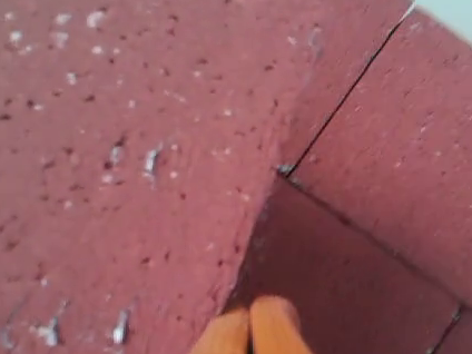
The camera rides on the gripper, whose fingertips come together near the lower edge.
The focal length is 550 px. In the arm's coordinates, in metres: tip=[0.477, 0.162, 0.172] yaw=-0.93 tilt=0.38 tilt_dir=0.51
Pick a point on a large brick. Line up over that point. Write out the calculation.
Large brick: pixel (373, 318)
Spot straight below the gripper: (232, 268)
Gap right in the picture ~ 0.068 m
Gap up in the picture ~ -0.024 m
Picture right, in the arm's axes = (cos(yaw), sin(yaw)) = (cos(-0.93), sin(-0.93)) = (0.598, -0.802)
Picture up, in the arm's axes = (-sin(yaw), cos(yaw)) = (0.802, 0.598)
Move = gap right * picture right + gap up * picture up = 0.068 * (0.598, -0.802) + (-0.024) * (0.802, 0.598) = (0.021, -0.069) m
Goal = tip + move = (0.477, 0.162) + (0.021, -0.069) = (0.498, 0.093) m
Distance to move = sqrt(0.021**2 + (-0.069)**2) = 0.072 m
Lined up before the move (within 0.02 m)? 0.072 >= 0.02, so no
